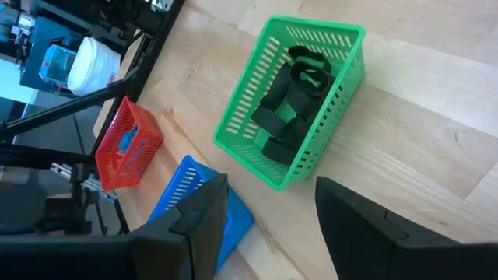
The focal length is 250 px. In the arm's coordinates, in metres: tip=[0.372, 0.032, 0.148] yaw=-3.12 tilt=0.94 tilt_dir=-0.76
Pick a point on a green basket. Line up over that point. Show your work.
Green basket: at (331, 38)
Going straight down, the gripper lands at: (385, 194)
Offset right in the picture ~ -0.018 m
Offset up in the picture ~ 0.142 m
Picture right, in the arm's axes = (cos(yaw), sin(yaw)) = (cos(-3.12), sin(-3.12)) = (-1.000, -0.022)
Picture up, in the arm's axes = (-sin(yaw), cos(yaw)) = (0.022, -1.000)
Move = offset right * picture right + offset up * picture up = -0.018 * (-1.000, -0.022) + 0.142 * (0.022, -1.000) = (0.021, -0.142) m
Goal = tip + move = (0.372, 0.032) + (0.021, -0.142) = (0.393, -0.110) m
Distance to move = sqrt(0.021**2 + (-0.142)**2) = 0.144 m
Lined up already (within 0.02 m)? 0.144 >= 0.02, so no
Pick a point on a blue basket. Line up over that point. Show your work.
Blue basket: at (239, 222)
Going straight down, the gripper lands at: (385, 194)
Offset right in the picture ~ -0.134 m
Offset up in the picture ~ -0.027 m
Picture right, in the arm's axes = (cos(yaw), sin(yaw)) = (cos(-3.12), sin(-3.12)) = (-1.000, -0.022)
Picture up, in the arm's axes = (-sin(yaw), cos(yaw)) = (0.022, -1.000)
Move = offset right * picture right + offset up * picture up = -0.134 * (-1.000, -0.022) + (-0.027) * (0.022, -1.000) = (0.133, 0.030) m
Goal = tip + move = (0.372, 0.032) + (0.133, 0.030) = (0.505, 0.062) m
Distance to move = sqrt(0.133**2 + 0.030**2) = 0.136 m
Lined up already (within 0.02 m)? 0.136 >= 0.02, so no
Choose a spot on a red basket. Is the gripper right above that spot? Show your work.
Red basket: at (121, 166)
Going straight down, the gripper lands at: (385, 194)
Offset right in the picture ~ -0.397 m
Offset up in the picture ~ 0.056 m
Picture right, in the arm's axes = (cos(yaw), sin(yaw)) = (cos(-3.12), sin(-3.12)) = (-1.000, -0.022)
Picture up, in the arm's axes = (-sin(yaw), cos(yaw)) = (0.022, -1.000)
Move = offset right * picture right + offset up * picture up = -0.397 * (-1.000, -0.022) + 0.056 * (0.022, -1.000) = (0.398, -0.047) m
Goal = tip + move = (0.372, 0.032) + (0.398, -0.047) = (0.770, -0.015) m
Distance to move = sqrt(0.398**2 + (-0.047)**2) = 0.401 m
Lined up (within 0.02 m)? 0.401 >= 0.02, so no
